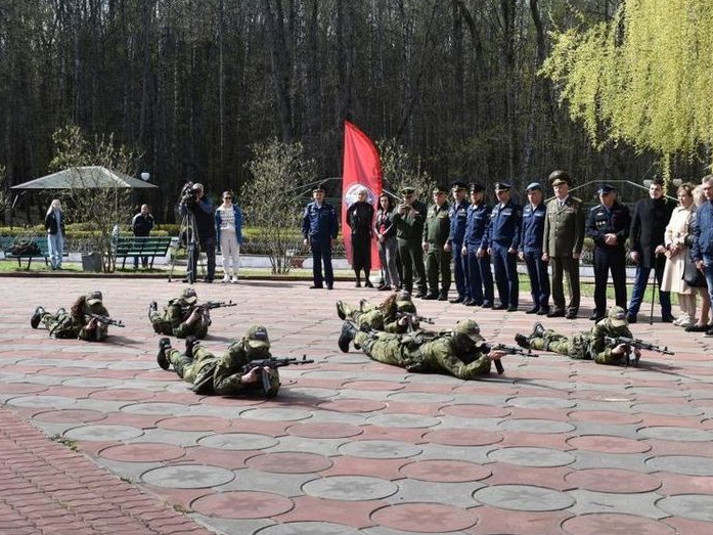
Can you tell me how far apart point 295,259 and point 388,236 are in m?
7.64

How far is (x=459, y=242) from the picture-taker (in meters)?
13.4

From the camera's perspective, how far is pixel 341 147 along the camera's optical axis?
45033 millimetres

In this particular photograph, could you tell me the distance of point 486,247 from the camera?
40.7ft

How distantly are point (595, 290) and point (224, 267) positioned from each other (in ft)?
25.3

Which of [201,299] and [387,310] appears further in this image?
[201,299]

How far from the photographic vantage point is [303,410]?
5999mm

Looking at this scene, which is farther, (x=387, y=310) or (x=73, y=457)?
(x=387, y=310)

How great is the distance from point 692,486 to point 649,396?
219 centimetres

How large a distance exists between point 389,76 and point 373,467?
45.9 m

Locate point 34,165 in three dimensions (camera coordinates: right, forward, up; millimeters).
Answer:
(-17651, 49352, 5604)

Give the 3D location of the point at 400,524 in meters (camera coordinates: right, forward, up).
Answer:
(0.19, 3.86, -1.10)

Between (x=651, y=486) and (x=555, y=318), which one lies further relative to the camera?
(x=555, y=318)

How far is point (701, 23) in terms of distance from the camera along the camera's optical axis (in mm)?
12407

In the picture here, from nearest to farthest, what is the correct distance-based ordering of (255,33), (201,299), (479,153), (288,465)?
(288,465) → (201,299) → (479,153) → (255,33)

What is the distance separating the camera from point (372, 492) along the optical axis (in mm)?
4279

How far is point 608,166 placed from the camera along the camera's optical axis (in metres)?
39.1

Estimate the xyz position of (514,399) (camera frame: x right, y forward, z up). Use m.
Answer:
(1.11, 6.35, -0.93)

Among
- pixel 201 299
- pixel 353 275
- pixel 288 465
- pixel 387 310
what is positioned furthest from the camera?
pixel 353 275

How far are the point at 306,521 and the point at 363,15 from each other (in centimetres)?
4568

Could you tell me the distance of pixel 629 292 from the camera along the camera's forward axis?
51.7 ft

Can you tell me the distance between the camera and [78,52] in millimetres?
46464

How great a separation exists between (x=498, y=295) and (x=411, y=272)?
156 cm
